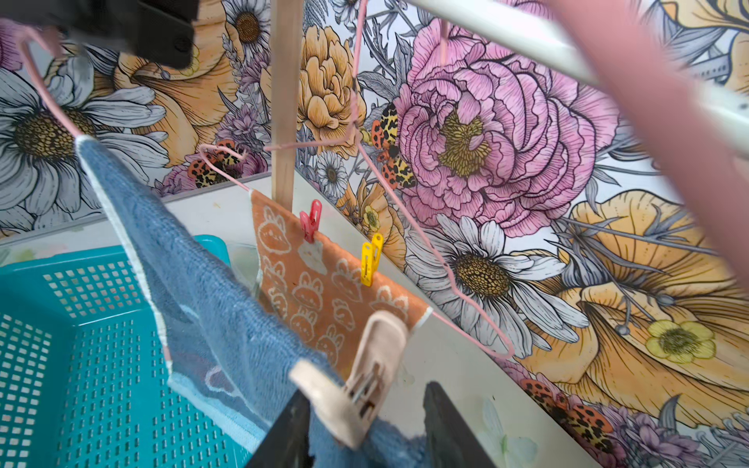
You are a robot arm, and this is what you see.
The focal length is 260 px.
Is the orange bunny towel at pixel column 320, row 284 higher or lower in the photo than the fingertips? Higher
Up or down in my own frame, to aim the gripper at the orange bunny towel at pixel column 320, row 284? Down
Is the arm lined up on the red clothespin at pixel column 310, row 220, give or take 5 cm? No
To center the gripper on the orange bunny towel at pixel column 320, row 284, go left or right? Left
